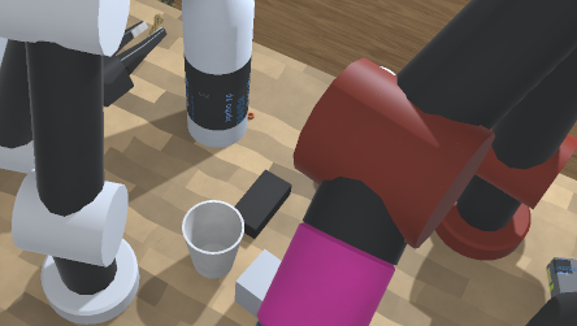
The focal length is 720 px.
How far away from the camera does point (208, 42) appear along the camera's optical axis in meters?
0.86

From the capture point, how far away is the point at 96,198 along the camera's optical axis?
726 millimetres

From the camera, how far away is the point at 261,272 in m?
0.86

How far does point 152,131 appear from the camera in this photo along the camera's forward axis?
1.04 meters

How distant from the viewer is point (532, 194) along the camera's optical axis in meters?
0.83

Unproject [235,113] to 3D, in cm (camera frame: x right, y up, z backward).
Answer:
(-7.3, 6.7, -98.1)

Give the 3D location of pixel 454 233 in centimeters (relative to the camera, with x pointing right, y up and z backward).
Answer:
(21.1, -9.0, -94.1)

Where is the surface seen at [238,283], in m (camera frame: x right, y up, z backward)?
(-0.060, -0.144, -0.848)

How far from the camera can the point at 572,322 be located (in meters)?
0.68

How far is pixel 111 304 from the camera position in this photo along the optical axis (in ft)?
2.75

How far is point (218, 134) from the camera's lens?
1.00 meters

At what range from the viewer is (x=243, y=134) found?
104.3 cm
